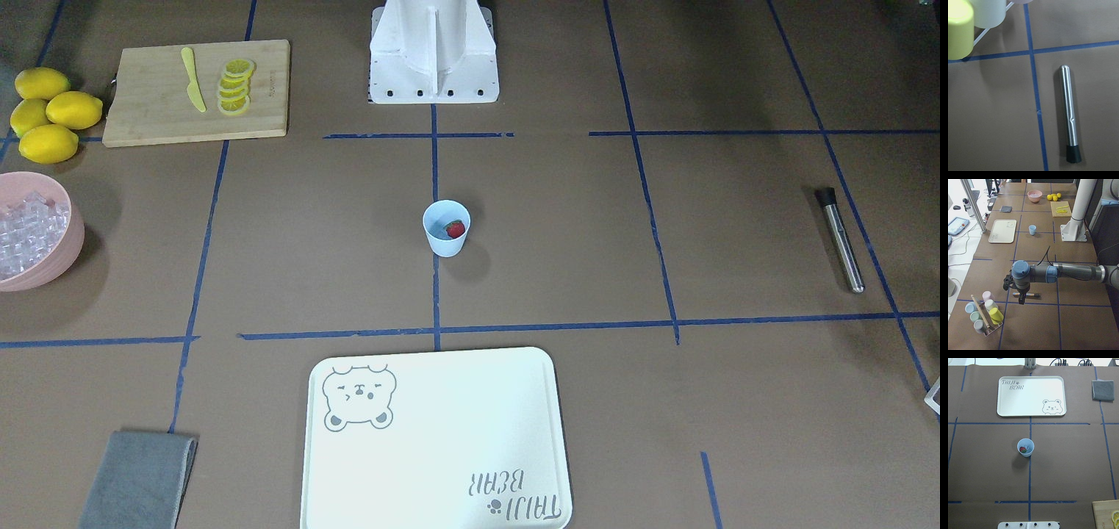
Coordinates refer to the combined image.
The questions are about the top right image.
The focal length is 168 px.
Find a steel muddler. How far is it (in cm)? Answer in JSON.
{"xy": [1069, 117], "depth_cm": 35.7}
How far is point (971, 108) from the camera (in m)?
0.363
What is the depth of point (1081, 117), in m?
0.376
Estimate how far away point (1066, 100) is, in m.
0.359
